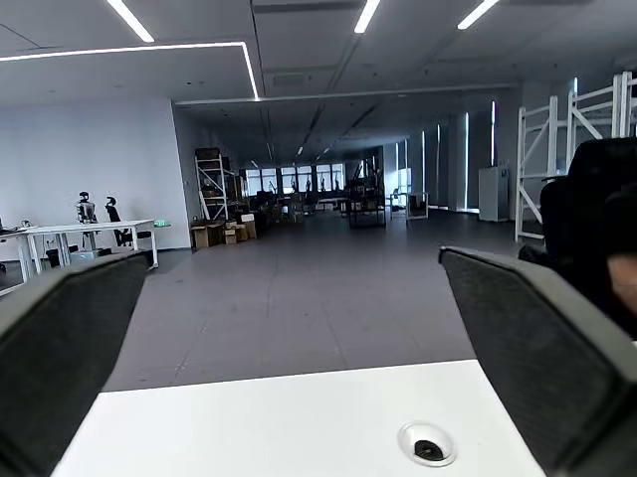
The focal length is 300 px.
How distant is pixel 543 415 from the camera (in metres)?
0.054

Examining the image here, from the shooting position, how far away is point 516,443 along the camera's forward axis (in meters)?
0.325

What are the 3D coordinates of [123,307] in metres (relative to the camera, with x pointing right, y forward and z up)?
(-0.052, 0.082, -0.015)

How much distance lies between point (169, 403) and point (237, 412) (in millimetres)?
101

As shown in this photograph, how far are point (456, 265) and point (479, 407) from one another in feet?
1.261

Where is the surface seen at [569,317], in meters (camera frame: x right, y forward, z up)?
(0.042, 0.050, -0.011)

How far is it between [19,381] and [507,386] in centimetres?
9.0

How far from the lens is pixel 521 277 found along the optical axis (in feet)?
0.200

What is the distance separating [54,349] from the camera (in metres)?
0.055

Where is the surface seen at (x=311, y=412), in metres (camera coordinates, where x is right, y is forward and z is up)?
(-0.007, 0.387, -0.207)

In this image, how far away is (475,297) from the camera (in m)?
0.078

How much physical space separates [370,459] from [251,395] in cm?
18.4

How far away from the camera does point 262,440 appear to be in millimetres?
349

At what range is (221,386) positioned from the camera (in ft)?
1.469

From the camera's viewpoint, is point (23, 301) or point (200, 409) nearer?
point (23, 301)

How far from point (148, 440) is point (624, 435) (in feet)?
1.466

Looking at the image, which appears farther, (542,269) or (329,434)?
(329,434)

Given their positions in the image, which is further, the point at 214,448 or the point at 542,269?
the point at 214,448

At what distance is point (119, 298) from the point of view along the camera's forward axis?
0.081 meters

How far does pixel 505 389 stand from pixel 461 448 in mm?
335

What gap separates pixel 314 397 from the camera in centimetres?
41.1
